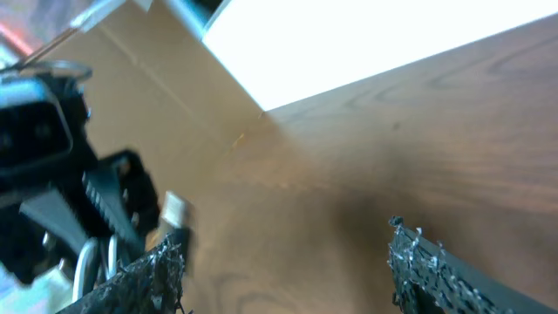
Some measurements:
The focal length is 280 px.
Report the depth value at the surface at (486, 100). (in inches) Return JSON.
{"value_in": 14.7}
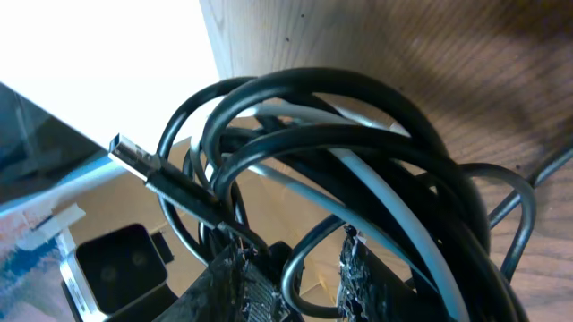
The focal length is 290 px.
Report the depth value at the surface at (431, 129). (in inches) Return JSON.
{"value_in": 2.8}
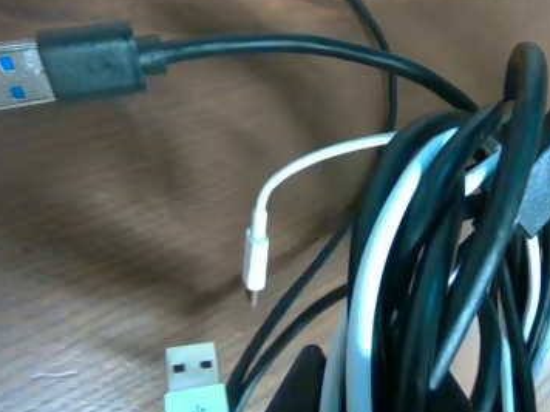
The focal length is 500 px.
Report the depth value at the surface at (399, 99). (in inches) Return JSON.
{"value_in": 11.3}
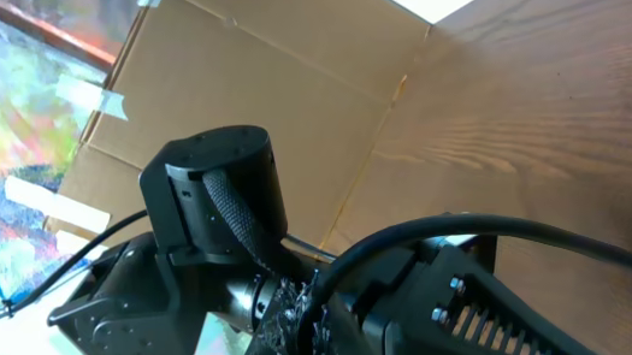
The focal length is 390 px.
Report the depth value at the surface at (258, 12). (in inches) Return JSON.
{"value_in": 34.2}
